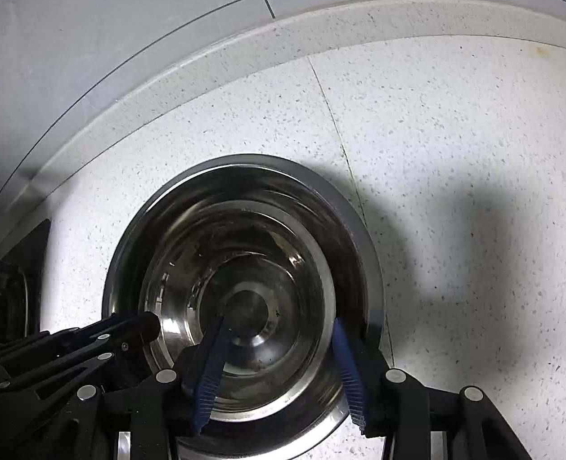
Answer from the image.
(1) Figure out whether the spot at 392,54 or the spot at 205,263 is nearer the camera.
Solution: spot at 205,263
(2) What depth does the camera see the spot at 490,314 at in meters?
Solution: 0.083
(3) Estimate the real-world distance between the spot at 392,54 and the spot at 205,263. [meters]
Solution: 0.172
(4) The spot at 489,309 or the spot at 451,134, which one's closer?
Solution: spot at 489,309
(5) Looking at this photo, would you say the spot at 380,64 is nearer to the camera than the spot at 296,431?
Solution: No
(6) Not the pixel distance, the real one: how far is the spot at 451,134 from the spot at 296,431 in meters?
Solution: 0.146
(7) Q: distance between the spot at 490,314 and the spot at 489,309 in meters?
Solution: 0.002
